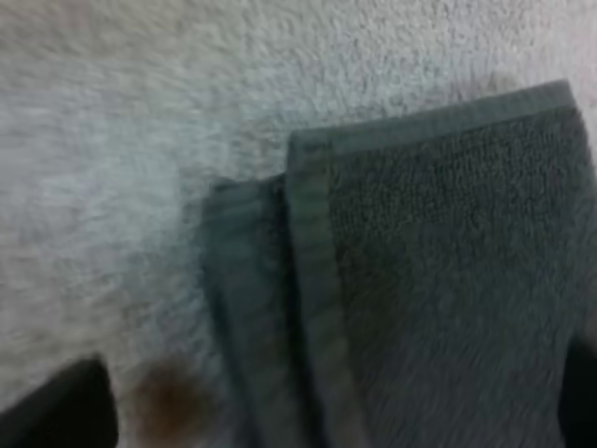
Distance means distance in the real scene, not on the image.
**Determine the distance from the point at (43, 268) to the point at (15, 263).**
0.5 cm

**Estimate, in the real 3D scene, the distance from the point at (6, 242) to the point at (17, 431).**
4.8 cm

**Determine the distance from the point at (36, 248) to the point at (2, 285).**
0.9 cm

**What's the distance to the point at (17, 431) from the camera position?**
6.9 cm

